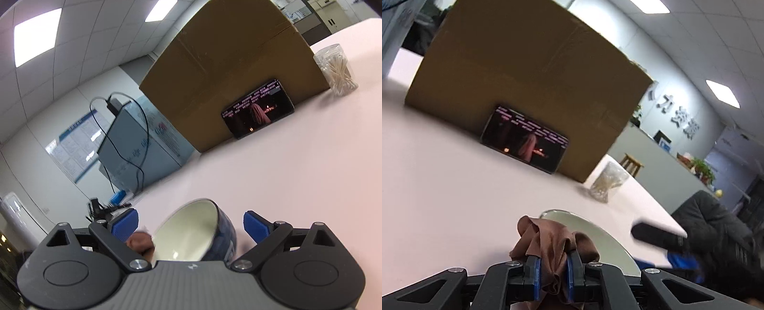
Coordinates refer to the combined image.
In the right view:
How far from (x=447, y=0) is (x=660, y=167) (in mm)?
3715

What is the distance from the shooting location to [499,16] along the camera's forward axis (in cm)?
38.0

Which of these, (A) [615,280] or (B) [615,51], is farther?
(B) [615,51]

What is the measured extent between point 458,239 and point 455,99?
29.2cm

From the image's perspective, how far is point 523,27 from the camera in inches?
15.86

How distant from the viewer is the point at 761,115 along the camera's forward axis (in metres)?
3.37

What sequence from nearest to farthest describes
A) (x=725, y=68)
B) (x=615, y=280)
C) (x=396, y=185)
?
(x=615, y=280), (x=396, y=185), (x=725, y=68)

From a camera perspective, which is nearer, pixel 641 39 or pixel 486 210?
pixel 486 210

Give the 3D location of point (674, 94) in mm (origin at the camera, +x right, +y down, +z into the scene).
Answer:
(1818, -1120, 4373)

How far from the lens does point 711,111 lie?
479.8cm

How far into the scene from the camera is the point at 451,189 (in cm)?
26.1

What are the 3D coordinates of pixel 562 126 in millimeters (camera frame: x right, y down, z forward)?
(-19, -55, 506)

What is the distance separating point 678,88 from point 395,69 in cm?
462.4

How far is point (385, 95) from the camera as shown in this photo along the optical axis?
355mm

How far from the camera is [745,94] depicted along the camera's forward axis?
3.31m

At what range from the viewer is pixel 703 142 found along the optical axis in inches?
196.89

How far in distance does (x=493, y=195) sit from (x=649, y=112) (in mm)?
4319
